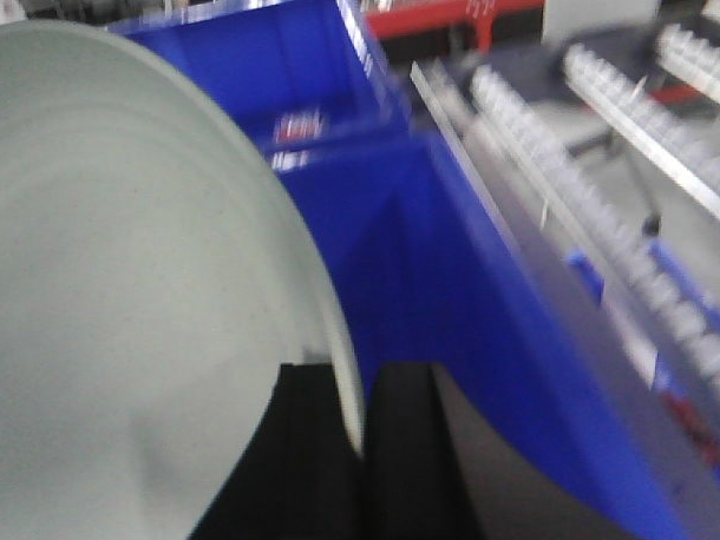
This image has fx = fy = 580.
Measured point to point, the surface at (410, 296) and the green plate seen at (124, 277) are 0.40 m apart.
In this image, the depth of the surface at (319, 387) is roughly 0.10 m.
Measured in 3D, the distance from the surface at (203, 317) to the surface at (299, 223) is 0.04 m.
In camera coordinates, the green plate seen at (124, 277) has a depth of 0.16 m.
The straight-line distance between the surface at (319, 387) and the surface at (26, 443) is 0.12 m.
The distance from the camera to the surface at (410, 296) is 0.54 m.
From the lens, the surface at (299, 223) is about 0.12 m away.
